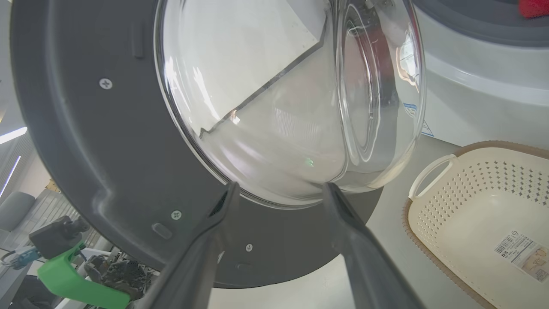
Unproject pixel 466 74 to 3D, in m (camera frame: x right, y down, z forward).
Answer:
(0.333, -0.168, 0.346)

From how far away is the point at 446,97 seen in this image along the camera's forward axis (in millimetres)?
419

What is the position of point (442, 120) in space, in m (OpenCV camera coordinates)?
(0.410, -0.126, 0.497)

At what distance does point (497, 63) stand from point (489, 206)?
0.841 feet

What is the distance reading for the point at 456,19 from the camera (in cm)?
29.3

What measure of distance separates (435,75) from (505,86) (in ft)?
0.366

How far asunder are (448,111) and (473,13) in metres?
0.231

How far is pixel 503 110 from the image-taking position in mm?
337

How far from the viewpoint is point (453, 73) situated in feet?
1.189

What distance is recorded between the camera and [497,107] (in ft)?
1.123

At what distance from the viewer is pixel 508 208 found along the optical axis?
378 millimetres

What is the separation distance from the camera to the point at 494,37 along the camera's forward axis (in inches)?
10.72

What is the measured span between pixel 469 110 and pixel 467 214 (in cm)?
20.5

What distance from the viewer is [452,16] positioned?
0.294m

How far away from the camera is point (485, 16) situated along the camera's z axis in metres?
0.262

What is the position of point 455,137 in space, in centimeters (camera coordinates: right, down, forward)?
(45.9, -8.9, 51.6)
